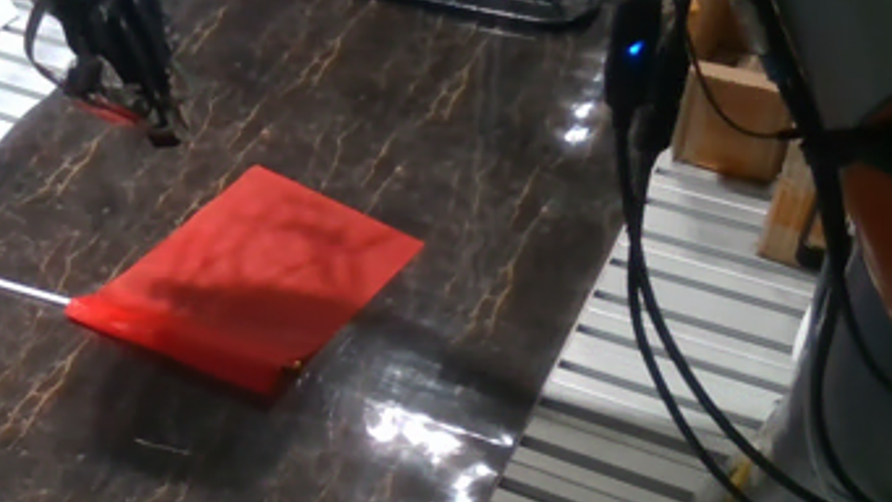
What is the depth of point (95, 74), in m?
0.744
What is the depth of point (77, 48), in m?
0.736
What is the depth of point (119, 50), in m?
0.756
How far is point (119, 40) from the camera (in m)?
0.750
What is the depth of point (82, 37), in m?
0.728
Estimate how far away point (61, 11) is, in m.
0.719
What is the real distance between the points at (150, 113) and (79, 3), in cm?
10.1
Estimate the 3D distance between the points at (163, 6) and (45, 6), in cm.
10.5
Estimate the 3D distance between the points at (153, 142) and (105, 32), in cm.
9.3
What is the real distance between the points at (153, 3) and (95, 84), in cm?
10.2
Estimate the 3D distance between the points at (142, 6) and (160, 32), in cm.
3.8
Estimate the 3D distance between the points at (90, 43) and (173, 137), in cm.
10.4
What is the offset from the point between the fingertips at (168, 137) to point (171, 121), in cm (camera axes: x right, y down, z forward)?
0.2, -1.0, -0.4
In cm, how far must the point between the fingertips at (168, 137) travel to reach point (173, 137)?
1.7
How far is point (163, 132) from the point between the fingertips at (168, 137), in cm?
2.0
